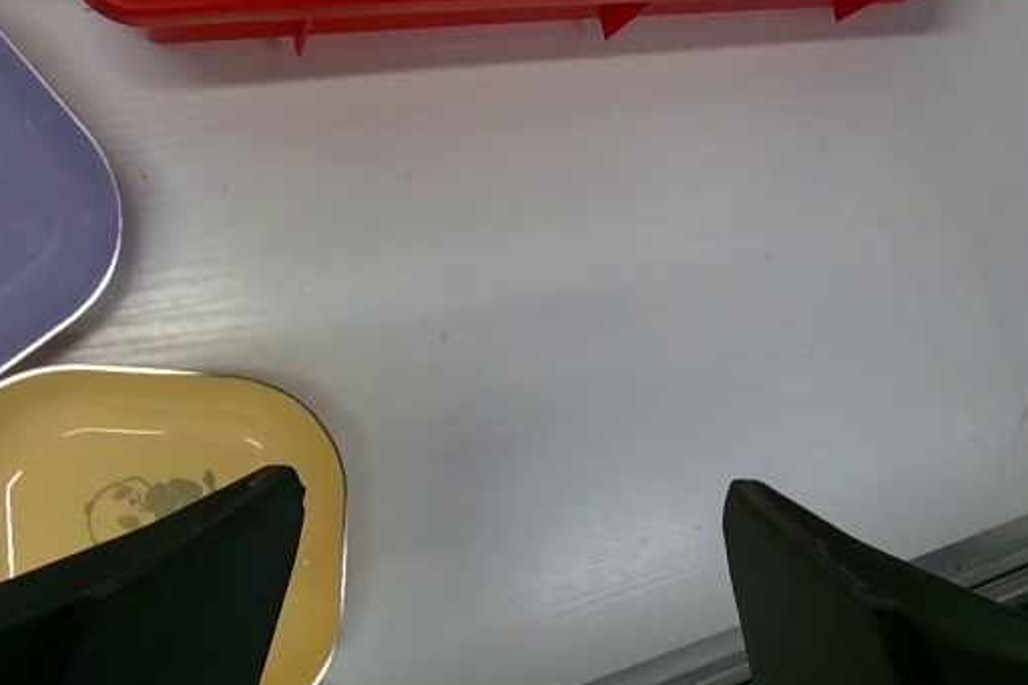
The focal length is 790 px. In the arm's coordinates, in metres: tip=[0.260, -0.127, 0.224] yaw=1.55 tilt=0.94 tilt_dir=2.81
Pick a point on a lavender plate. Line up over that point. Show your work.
Lavender plate: pixel (7, 187)
Spot straight below the gripper: (339, 436)
Offset right in the image ≈ -0.125 m
Offset up in the image ≈ 0.093 m
Image right, in the arm's axes = (cos(yaw), sin(yaw)) = (cos(1.55), sin(1.55)) = (0.021, 1.000)
Image up, in the arm's axes = (-sin(yaw), cos(yaw)) = (-1.000, 0.021)
Move = offset right × image right + offset up × image up = -0.125 × (0.021, 1.000) + 0.093 × (-1.000, 0.021) = (-0.096, -0.123) m
New position = tip + move = (0.260, -0.127) + (-0.096, -0.123) = (0.164, -0.250) m
Distance to move = √((-0.096)² + (-0.123)²) = 0.156 m
Lined up to begin with (within 0.02 m)? 0.156 ≥ 0.02, so no
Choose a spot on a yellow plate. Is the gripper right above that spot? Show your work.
Yellow plate: pixel (65, 459)
Spot straight below the gripper: (339, 436)
Offset right in the image ≈ -0.105 m
Offset up in the image ≈ -0.008 m
Image right, in the arm's axes = (cos(yaw), sin(yaw)) = (cos(1.55), sin(1.55)) = (0.021, 1.000)
Image up, in the arm's axes = (-sin(yaw), cos(yaw)) = (-1.000, 0.021)
Move = offset right × image right + offset up × image up = -0.105 × (0.021, 1.000) + (-0.008) × (-1.000, 0.021) = (0.006, -0.105) m
New position = tip + move = (0.260, -0.127) + (0.006, -0.105) = (0.266, -0.232) m
Distance to move = √(0.006² + (-0.105)²) = 0.105 m
Lined up (within 0.02 m)? 0.105 ≥ 0.02, so no
